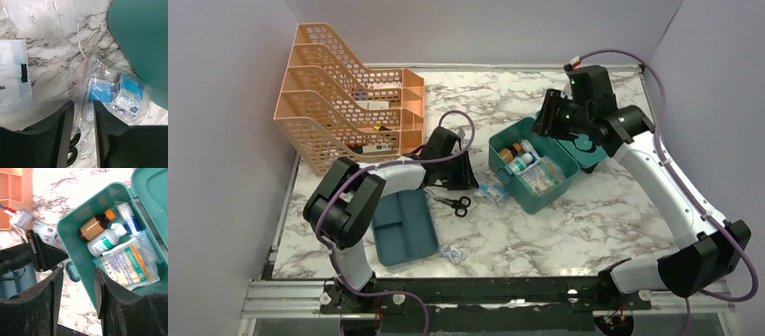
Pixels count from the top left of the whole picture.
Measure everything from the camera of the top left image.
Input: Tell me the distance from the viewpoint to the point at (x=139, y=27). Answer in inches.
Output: ~4.3 inches.
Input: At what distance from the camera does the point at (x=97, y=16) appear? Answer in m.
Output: ~0.134 metres.
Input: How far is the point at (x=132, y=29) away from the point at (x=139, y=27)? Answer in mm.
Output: ~8 millimetres.
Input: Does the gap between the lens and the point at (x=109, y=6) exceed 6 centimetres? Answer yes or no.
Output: Yes.
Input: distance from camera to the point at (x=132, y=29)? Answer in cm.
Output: ~11.5 centimetres.
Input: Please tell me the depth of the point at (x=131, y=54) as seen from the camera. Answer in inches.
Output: ~5.9 inches.
